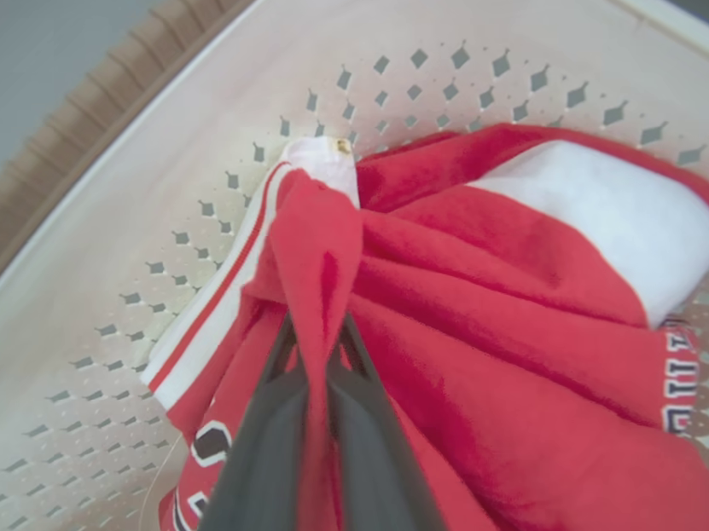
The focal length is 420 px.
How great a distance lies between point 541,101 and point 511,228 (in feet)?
0.156

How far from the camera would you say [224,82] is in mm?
107

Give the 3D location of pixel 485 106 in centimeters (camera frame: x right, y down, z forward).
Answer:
(4.7, -5.7, 15.2)

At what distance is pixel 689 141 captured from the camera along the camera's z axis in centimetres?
12.4

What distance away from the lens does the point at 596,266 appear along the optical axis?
0.394 feet

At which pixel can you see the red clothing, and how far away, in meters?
[464,320], 0.116 meters

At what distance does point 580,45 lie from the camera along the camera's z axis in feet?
0.392

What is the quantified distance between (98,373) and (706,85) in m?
0.198

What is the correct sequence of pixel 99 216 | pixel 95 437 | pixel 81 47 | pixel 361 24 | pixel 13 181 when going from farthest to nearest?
pixel 81 47
pixel 95 437
pixel 361 24
pixel 99 216
pixel 13 181

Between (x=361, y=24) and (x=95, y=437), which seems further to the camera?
(x=95, y=437)

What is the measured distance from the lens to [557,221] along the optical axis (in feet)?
0.407

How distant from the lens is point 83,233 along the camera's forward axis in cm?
9.8

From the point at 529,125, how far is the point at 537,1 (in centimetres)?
4.3

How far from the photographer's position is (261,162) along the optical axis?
141 millimetres

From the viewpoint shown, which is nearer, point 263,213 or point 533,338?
point 533,338

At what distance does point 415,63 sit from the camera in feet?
0.462

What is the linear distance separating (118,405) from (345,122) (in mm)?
139

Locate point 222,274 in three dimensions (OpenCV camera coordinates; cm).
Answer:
(-4.8, 0.3, 14.9)
